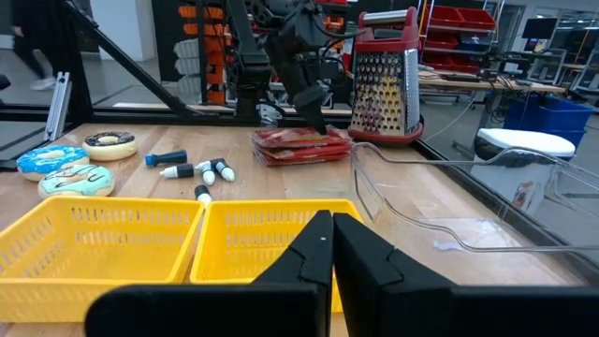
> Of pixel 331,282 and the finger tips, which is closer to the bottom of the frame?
Pixel 331,282.
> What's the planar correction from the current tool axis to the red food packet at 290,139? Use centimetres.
3.0cm to the left / 8.1cm down.
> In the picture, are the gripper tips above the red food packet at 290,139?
No.
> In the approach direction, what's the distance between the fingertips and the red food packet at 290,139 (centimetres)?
About 42.9cm.
